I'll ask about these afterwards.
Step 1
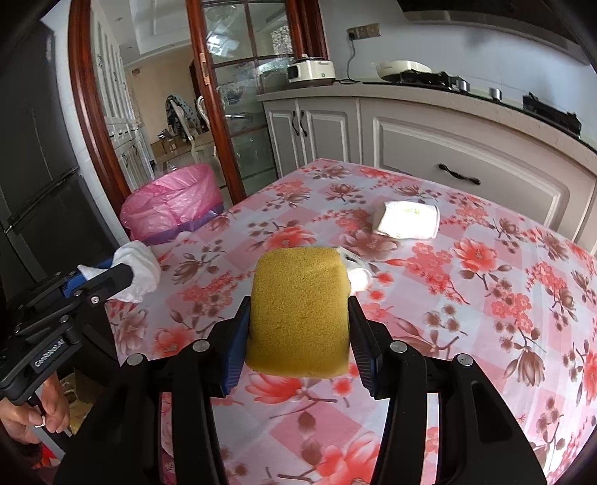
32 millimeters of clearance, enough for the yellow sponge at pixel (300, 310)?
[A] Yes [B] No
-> [B] No
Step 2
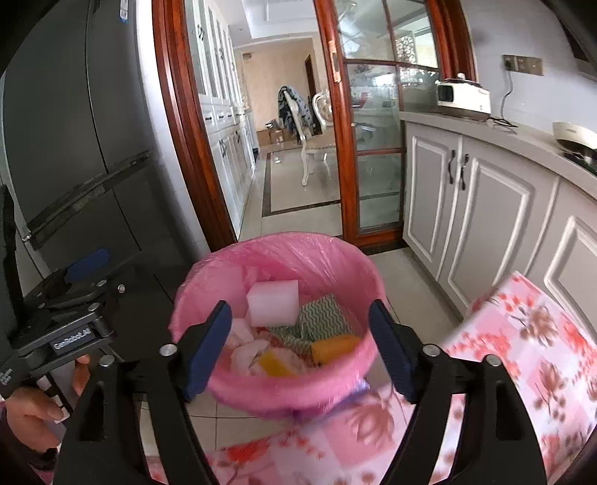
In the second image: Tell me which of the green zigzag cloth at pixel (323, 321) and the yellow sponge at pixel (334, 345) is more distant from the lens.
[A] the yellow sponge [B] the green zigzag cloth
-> [B] the green zigzag cloth
